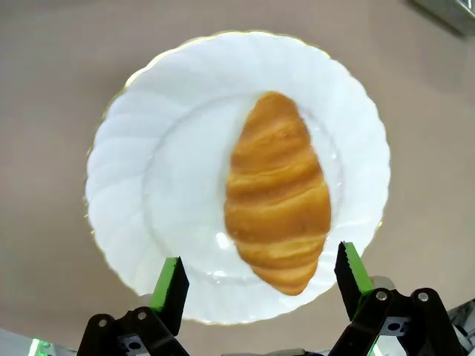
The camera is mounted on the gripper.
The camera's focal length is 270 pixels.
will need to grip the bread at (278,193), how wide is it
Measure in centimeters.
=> 6.4 cm
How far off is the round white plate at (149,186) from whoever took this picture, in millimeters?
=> 169 mm
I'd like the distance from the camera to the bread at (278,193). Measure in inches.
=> 5.8 in
